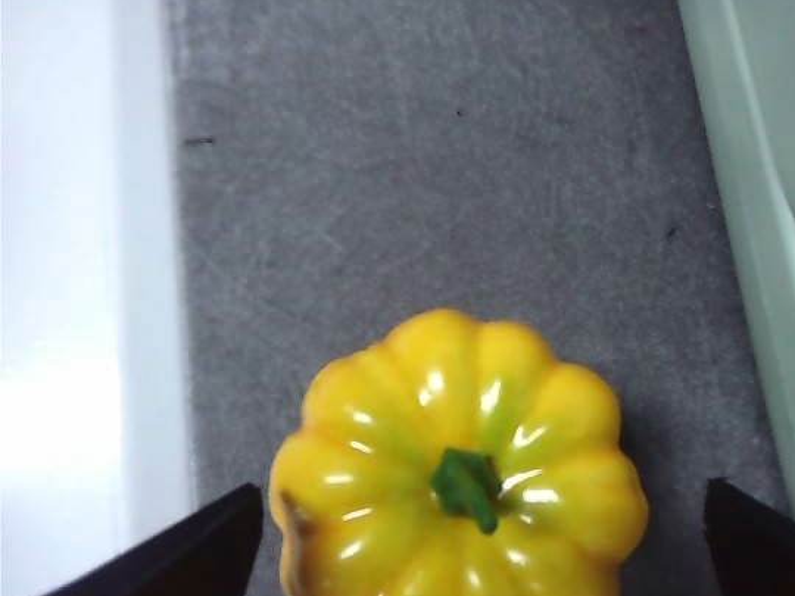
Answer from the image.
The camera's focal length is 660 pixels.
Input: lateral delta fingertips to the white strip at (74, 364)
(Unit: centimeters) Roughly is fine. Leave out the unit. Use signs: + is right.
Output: -11
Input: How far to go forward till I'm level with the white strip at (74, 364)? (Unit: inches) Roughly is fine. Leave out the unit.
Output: 3
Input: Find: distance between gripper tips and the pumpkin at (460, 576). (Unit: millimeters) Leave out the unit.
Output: 15
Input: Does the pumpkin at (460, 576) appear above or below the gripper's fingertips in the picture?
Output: below
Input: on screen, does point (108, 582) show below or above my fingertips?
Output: below
